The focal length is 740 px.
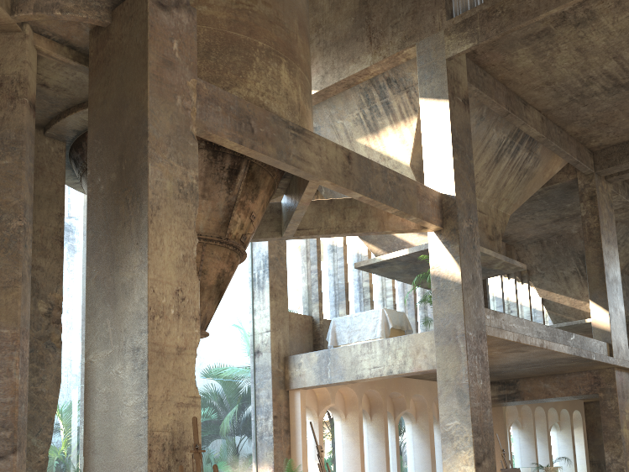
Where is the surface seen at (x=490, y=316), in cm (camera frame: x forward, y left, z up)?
(1364, -324, -148)

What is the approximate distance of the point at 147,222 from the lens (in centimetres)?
709

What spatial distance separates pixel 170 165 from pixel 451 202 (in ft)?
22.3

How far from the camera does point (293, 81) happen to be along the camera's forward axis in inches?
433

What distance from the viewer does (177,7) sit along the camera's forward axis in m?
8.11

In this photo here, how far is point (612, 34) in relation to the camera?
569 inches

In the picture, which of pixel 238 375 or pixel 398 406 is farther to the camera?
pixel 238 375

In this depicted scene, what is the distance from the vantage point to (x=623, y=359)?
1823 cm

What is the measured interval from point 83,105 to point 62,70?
763 mm

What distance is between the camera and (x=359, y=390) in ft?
54.7

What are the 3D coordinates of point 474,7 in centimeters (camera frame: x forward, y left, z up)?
(1417, -287, 405)

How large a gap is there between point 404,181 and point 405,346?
10.2ft

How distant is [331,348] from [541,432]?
37.7ft

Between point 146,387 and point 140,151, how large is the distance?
233cm

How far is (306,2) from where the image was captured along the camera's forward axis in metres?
12.1

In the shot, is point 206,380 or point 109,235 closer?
point 109,235

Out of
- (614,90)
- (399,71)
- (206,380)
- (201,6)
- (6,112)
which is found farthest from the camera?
(206,380)

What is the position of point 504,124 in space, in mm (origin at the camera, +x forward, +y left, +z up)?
(17148, -4227, 2429)

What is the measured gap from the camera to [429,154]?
13656 mm

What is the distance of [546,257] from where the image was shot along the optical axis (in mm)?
24724

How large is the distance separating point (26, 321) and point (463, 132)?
29.0ft

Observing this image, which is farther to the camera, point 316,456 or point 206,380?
point 206,380

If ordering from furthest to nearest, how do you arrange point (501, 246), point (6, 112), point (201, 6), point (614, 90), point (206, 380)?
point (206, 380), point (501, 246), point (614, 90), point (201, 6), point (6, 112)
